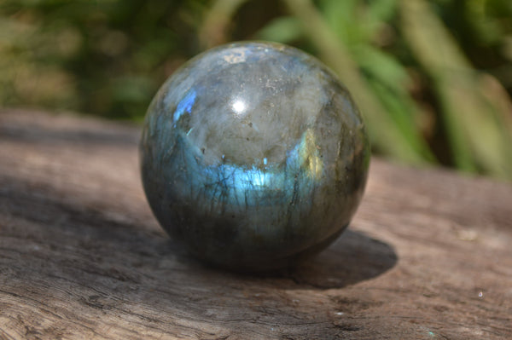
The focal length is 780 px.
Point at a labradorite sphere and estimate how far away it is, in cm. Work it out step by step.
Position in the image: (253, 156)
Opposite edges: (177, 71), (330, 241)
Span in pixels = sqrt((330 - 177)^2 + (241 - 71)^2) = 229 px
Actual span: about 6.0 cm
Distance from the camera = focal length * actual span / span in pixels = 780 * 6.0 / 229 = 20.4 cm
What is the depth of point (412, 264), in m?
0.232
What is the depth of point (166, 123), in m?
0.207
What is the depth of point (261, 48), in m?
0.212
